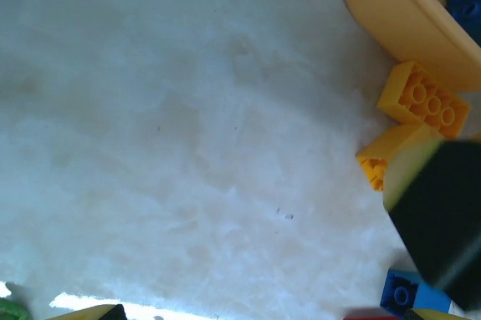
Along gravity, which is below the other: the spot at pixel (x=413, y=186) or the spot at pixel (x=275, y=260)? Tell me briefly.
The spot at pixel (x=275, y=260) is lower.

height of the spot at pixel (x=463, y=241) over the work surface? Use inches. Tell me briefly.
It's 4.7 inches up.

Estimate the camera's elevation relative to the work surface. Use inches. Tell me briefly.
The camera is at 7.8 inches.

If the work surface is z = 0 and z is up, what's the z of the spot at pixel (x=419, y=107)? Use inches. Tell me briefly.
Its height is 0.7 inches.

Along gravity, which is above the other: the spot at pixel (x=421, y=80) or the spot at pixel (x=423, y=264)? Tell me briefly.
It's the spot at pixel (x=423, y=264).

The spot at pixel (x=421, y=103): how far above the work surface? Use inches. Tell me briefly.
It's 0.8 inches up.

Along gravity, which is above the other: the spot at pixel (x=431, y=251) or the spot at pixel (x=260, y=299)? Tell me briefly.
It's the spot at pixel (x=431, y=251).

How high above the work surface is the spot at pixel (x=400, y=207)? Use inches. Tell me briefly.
It's 3.7 inches up.

